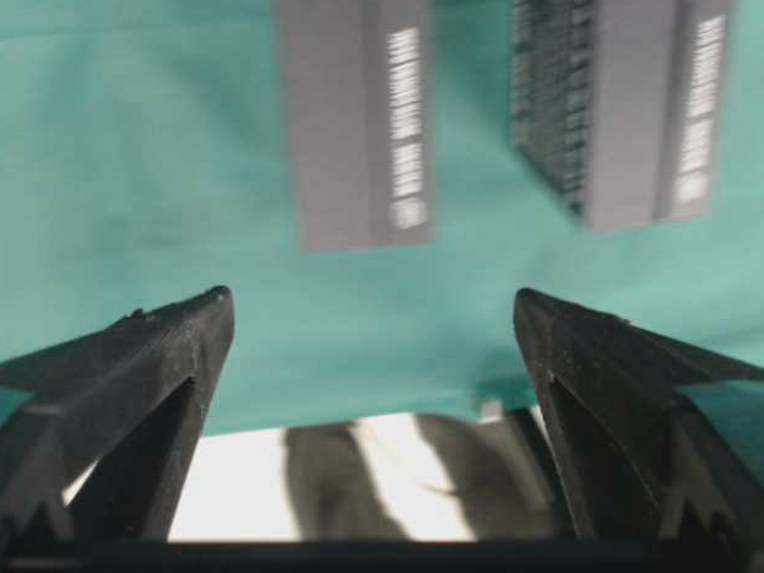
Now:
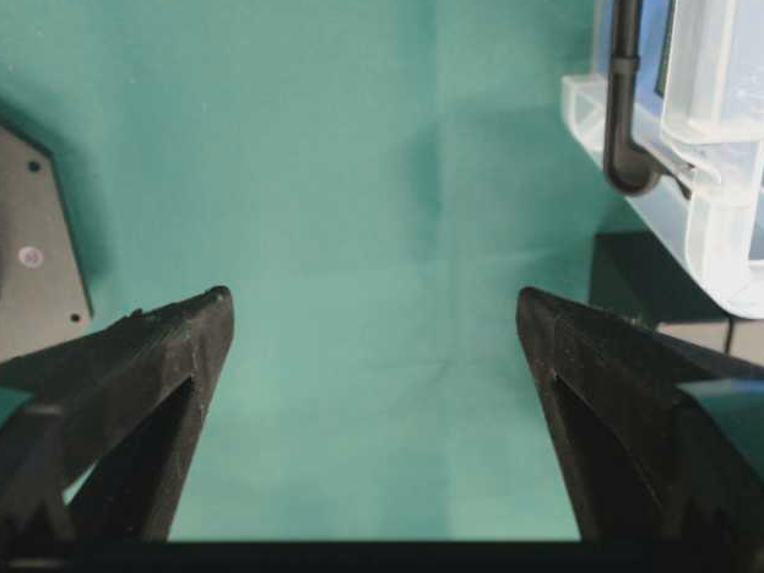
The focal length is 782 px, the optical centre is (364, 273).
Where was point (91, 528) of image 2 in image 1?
on the gripper
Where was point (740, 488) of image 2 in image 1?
on the gripper
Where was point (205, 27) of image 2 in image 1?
out of view
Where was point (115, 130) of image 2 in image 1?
out of view
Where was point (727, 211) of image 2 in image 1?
out of view
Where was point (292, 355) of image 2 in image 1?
out of view
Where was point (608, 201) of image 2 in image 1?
out of view
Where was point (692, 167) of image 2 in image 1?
out of view
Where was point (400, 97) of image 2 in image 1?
out of view
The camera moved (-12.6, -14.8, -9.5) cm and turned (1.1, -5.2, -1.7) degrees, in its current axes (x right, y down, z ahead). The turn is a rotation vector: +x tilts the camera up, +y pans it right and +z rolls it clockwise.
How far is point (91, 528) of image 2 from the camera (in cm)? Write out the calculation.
Match in image 1: it moves with the camera, so can't triangulate
Depth ≈ 12.1 cm
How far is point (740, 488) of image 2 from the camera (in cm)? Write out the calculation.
Match in image 1: it moves with the camera, so can't triangulate
Depth ≈ 8.9 cm
